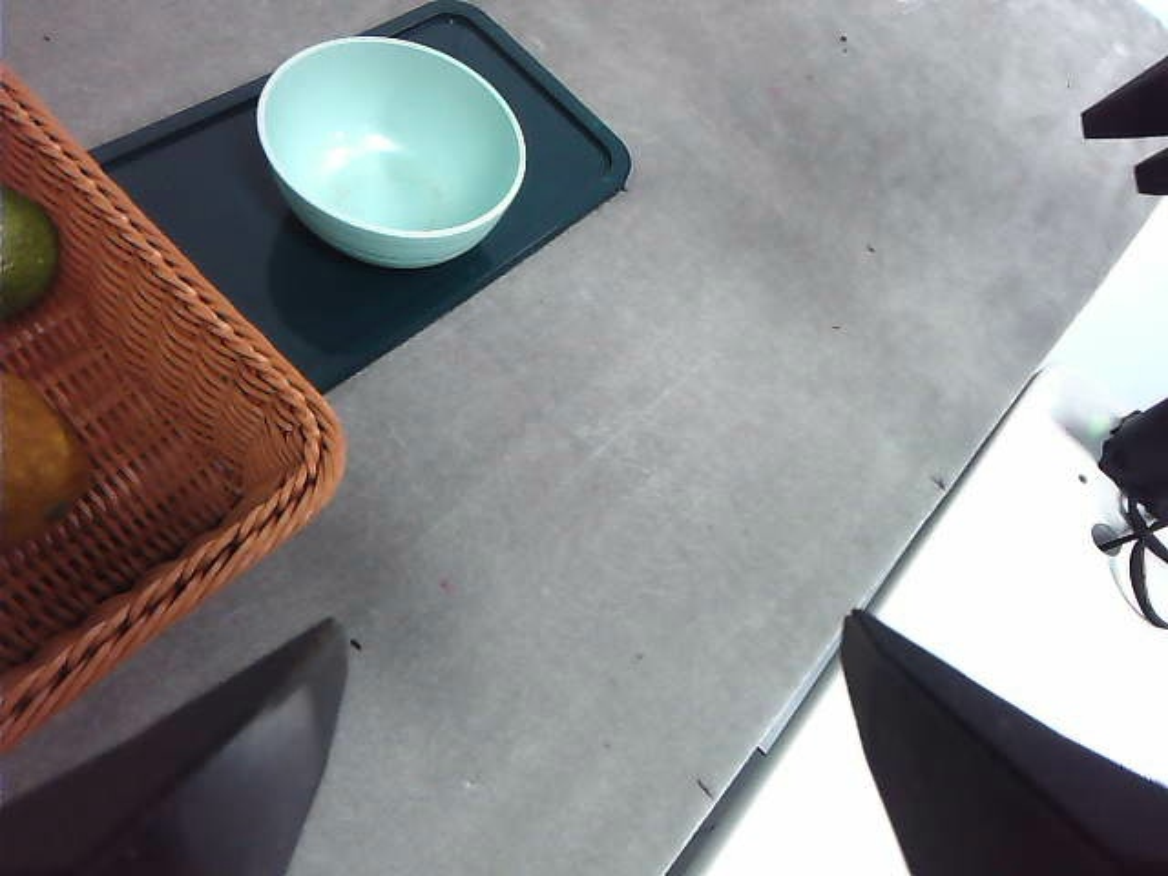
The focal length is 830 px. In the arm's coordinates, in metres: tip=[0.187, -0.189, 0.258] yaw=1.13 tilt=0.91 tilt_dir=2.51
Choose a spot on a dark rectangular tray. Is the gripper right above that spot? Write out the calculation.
Dark rectangular tray: at (334, 311)
Spot straight below the gripper: (460, 820)
Error right in the picture ≈ -0.079 m
Error up in the picture ≈ 0.219 m
Picture right, in the arm's axes = (cos(yaw), sin(yaw)) = (cos(1.13), sin(1.13)) = (0.427, 0.904)
Picture up, in the arm's axes = (-sin(yaw), cos(yaw)) = (-0.904, 0.427)
Move = error right × picture right + error up × picture up = -0.079 × (0.427, 0.904) + 0.219 × (-0.904, 0.427) = (-0.232, 0.022) m
Goal = tip + move = (0.187, -0.189) + (-0.232, 0.022) = (-0.045, -0.167) m
Length of the move = √((-0.232)² + 0.022²) = 0.233 m
Lined up (within 0.02 m)? 0.233 ≥ 0.02, so no
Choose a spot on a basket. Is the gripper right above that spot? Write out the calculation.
Basket: at (212, 446)
Spot straight below the gripper: (460, 820)
Error right in the picture ≈ -0.115 m
Error up in the picture ≈ 0.136 m
Picture right, in the arm's axes = (cos(yaw), sin(yaw)) = (cos(1.13), sin(1.13)) = (0.427, 0.904)
Picture up, in the arm's axes = (-sin(yaw), cos(yaw)) = (-0.904, 0.427)
Move = error right × picture right + error up × picture up = -0.115 × (0.427, 0.904) + 0.136 × (-0.904, 0.427) = (-0.172, -0.046) m
Goal = tip + move = (0.187, -0.189) + (-0.172, -0.046) = (0.015, -0.235) m
Length of the move = √((-0.172)² + (-0.046)²) = 0.178 m
Lined up (within 0.02 m)? 0.178 ≥ 0.02, so no
